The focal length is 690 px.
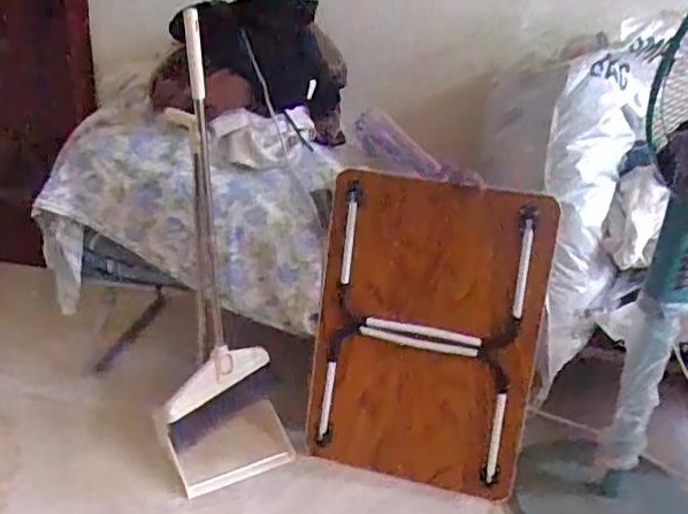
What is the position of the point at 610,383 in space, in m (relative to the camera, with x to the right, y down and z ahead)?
(0.565, 0.268, 1.469)

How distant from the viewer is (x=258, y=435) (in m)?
1.55

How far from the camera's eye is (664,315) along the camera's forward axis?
132.8 centimetres

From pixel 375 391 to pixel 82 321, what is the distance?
71.9cm

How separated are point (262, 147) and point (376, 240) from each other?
351 millimetres

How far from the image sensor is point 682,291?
1279 mm

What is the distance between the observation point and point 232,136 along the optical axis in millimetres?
1561

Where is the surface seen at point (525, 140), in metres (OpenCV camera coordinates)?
(0.441, -0.283, 1.684)

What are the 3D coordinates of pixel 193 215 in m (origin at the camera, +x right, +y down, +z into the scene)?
(-0.308, -0.085, 1.406)

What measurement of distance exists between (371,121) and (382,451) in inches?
28.98

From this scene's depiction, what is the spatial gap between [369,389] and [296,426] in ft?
0.61

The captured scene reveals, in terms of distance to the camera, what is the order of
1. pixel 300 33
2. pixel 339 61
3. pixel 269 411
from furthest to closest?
pixel 339 61
pixel 269 411
pixel 300 33

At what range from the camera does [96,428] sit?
1.55 meters

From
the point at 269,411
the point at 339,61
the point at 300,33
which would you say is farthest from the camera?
the point at 339,61

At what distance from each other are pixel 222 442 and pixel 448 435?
0.50 m

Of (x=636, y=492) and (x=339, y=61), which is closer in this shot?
(x=636, y=492)

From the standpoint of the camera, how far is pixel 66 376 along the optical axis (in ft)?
5.47

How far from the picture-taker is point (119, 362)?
5.473 feet

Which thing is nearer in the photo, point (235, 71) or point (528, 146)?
point (235, 71)

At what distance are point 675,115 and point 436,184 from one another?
0.50 meters

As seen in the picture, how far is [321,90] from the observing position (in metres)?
1.72

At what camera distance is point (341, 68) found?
1.79 metres

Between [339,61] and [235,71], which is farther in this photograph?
[339,61]
